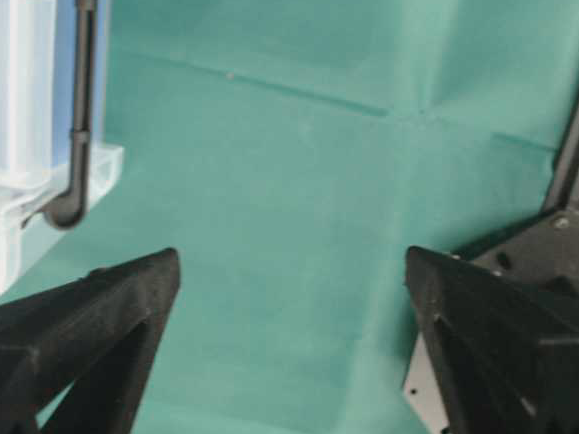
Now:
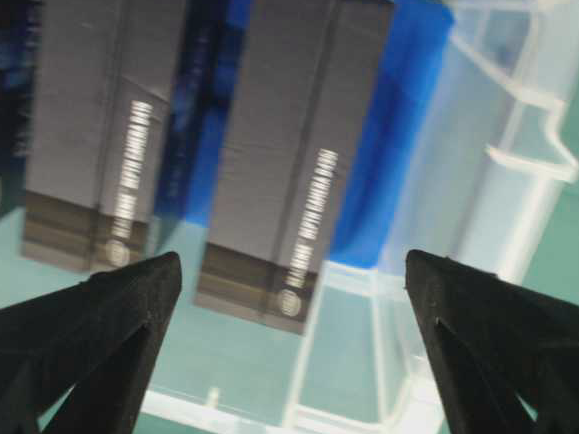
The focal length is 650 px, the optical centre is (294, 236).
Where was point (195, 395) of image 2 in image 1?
out of view
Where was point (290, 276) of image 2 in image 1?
out of view
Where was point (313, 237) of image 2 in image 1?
out of view
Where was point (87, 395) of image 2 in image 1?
on the gripper
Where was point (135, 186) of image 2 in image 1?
out of view
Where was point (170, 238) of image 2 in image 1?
out of view
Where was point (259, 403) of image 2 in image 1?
out of view
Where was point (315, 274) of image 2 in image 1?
out of view
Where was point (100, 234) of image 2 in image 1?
out of view
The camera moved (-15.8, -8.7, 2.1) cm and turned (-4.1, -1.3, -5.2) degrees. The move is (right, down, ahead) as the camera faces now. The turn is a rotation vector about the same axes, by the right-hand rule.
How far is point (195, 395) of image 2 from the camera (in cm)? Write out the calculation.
Same point in image 1: out of view, so can't triangulate
Depth by eye ≈ 26.6 cm
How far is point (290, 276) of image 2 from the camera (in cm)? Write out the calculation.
Same point in image 1: out of view, so can't triangulate
Depth by eye ≈ 28.3 cm
